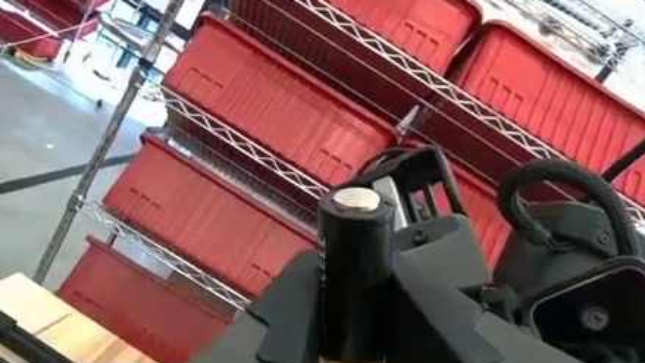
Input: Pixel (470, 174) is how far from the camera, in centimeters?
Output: 107.6 centimeters
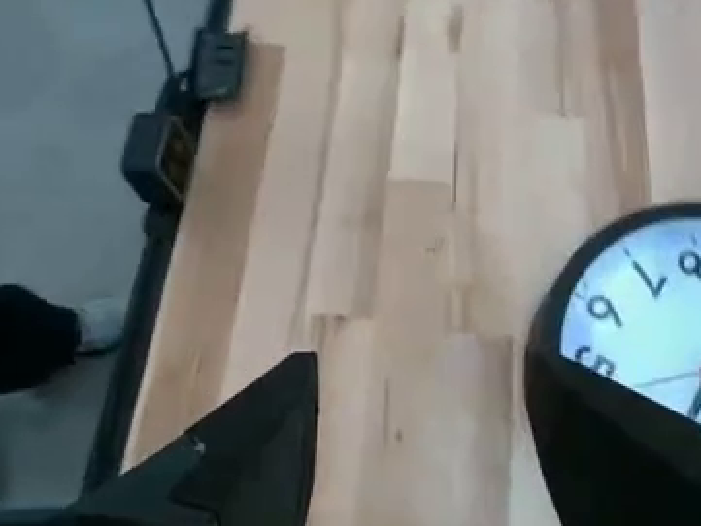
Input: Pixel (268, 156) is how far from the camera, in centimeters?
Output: 45.6 centimeters
